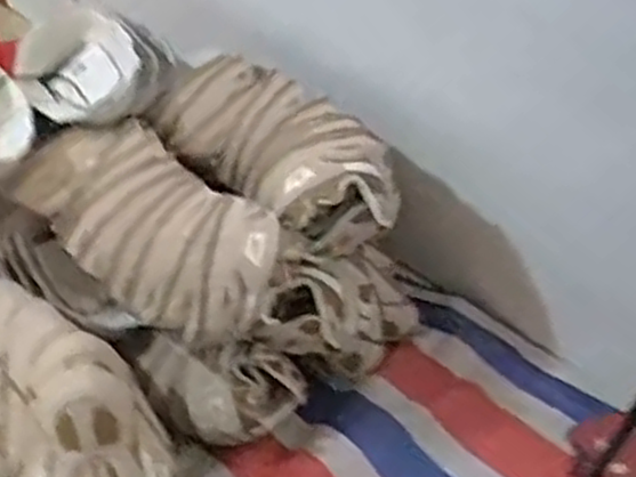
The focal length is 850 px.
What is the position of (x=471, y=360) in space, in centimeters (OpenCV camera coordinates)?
(18.4, 14.8, 107.8)

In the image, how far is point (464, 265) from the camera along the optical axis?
114.1cm

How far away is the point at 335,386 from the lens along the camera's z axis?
104.9 cm

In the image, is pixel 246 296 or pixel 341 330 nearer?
pixel 246 296

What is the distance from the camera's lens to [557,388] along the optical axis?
3.467ft

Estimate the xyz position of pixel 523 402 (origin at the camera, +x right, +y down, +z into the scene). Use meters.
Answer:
(0.239, 0.193, 1.050)

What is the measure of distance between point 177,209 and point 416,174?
342 millimetres

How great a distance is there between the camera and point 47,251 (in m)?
1.05

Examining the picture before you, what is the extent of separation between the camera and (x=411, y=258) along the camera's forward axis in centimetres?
120.2

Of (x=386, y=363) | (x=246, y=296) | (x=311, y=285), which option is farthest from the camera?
(x=386, y=363)

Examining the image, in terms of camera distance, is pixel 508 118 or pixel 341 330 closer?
pixel 508 118

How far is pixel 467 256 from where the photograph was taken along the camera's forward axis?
3.692 ft

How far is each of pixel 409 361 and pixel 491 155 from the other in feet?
0.94

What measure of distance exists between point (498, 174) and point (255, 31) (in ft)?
1.24

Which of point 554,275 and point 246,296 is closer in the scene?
point 246,296

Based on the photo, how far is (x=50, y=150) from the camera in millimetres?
962

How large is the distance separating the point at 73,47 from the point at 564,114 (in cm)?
63.7

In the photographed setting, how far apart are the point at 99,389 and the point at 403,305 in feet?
1.39

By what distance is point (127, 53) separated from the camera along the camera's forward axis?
1046 millimetres

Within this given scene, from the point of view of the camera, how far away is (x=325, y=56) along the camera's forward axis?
1048 millimetres

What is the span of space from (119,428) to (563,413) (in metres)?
0.52

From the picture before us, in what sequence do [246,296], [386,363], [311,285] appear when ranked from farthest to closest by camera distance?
[386,363] → [311,285] → [246,296]

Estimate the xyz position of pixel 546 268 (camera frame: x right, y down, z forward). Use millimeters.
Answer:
(264, 34, 1042)
